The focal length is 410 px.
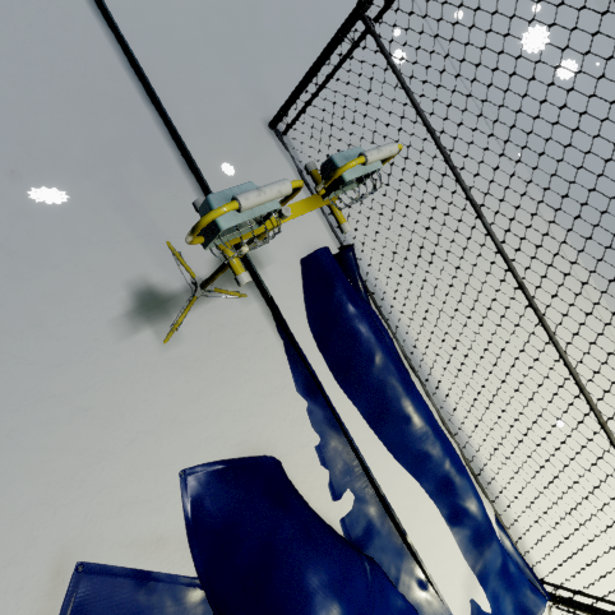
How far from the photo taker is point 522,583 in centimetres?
396

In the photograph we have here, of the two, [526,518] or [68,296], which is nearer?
[68,296]

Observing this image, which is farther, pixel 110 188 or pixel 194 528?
pixel 110 188

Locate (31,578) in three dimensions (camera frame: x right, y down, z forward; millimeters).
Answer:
(-1510, 1463, 2365)

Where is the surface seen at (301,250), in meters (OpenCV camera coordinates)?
(-0.06, -0.53, 3.68)

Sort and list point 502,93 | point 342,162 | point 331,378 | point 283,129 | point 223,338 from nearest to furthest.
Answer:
point 342,162
point 223,338
point 331,378
point 283,129
point 502,93

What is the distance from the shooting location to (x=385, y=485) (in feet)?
11.7

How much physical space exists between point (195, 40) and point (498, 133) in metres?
4.85

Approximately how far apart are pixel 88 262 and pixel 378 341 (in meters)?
2.35

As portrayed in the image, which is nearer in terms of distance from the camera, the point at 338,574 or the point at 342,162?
the point at 342,162

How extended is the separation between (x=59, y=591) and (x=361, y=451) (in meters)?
2.17

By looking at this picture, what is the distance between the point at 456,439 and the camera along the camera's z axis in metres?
4.11

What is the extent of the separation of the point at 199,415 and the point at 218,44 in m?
3.44

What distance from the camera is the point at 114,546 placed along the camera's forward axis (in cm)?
259

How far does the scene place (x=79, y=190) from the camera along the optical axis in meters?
2.93

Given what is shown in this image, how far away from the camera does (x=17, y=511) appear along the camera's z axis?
7.85ft

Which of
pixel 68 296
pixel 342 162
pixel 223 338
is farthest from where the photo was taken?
pixel 223 338

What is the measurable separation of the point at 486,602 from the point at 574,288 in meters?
4.49

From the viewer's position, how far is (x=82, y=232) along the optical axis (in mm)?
2877

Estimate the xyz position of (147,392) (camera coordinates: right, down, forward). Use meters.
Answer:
(-1.11, 0.57, 2.87)

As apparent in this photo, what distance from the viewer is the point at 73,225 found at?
2858 mm

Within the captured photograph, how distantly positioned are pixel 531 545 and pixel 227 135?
4.91 metres

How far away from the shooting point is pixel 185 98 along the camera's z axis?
135 inches
